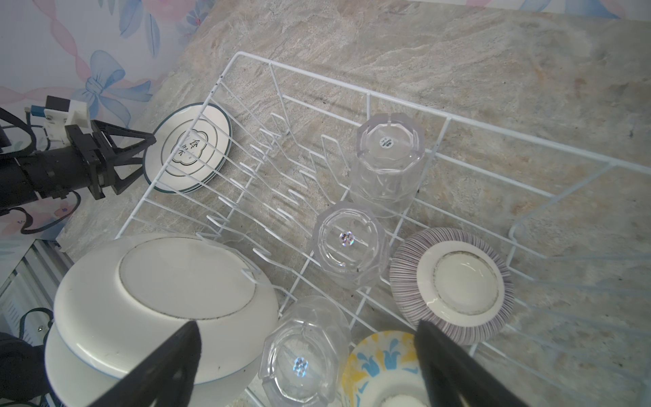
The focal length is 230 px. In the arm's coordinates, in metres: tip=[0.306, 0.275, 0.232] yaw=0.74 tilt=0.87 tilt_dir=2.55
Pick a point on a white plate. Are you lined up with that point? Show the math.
White plate: at (457, 273)
Going straight down, the gripper lands at: (350, 309)
Error right in the image ≈ 0.101 m
Error up in the image ≈ 0.030 m
Image right, in the arm's axes = (cos(yaw), sin(yaw)) = (cos(0.74), sin(0.74)) = (0.738, 0.674)
Image up, in the arm's axes = (-sin(yaw), cos(yaw)) = (-0.674, 0.738)
Move = error right · image right + error up · image up = 0.101 · (0.738, 0.674) + 0.030 · (-0.674, 0.738) = (0.054, 0.090) m
Target = tip + move = (0.306, 0.275) + (0.054, 0.090) = (0.360, 0.365) m
Length of the move = √(0.054² + 0.090²) = 0.105 m
Lined up (within 0.02 m)? 0.105 ≥ 0.02, so no
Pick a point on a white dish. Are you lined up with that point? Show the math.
White dish: at (114, 325)
Going straight down, the gripper lands at: (350, 309)
Error right in the image ≈ -0.157 m
Error up in the image ≈ -0.004 m
Image right, in the arm's axes = (cos(yaw), sin(yaw)) = (cos(0.74), sin(0.74)) = (0.738, 0.674)
Image up, in the arm's axes = (-sin(yaw), cos(yaw)) = (-0.674, 0.738)
Move = error right · image right + error up · image up = -0.157 · (0.738, 0.674) + (-0.004) · (-0.674, 0.738) = (-0.113, -0.109) m
Target = tip + move = (0.306, 0.275) + (-0.113, -0.109) = (0.193, 0.166) m
Length of the move = √((-0.113)² + (-0.109)²) = 0.157 m
Lined up (within 0.02 m)? 0.157 ≥ 0.02, so no
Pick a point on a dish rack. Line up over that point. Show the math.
Dish rack: at (568, 353)
Going straight down, the gripper lands at: (350, 309)
Error right in the image ≈ 0.208 m
Error up in the image ≈ -0.037 m
Image right, in the arm's axes = (cos(yaw), sin(yaw)) = (cos(0.74), sin(0.74)) = (0.738, 0.674)
Image up, in the arm's axes = (-sin(yaw), cos(yaw)) = (-0.674, 0.738)
Move = error right · image right + error up · image up = 0.208 · (0.738, 0.674) + (-0.037) · (-0.674, 0.738) = (0.178, 0.113) m
Target = tip + move = (0.306, 0.275) + (0.178, 0.113) = (0.484, 0.388) m
Length of the move = √(0.178² + 0.113²) = 0.211 m
Lined up already (within 0.02 m)? 0.211 ≥ 0.02, so no
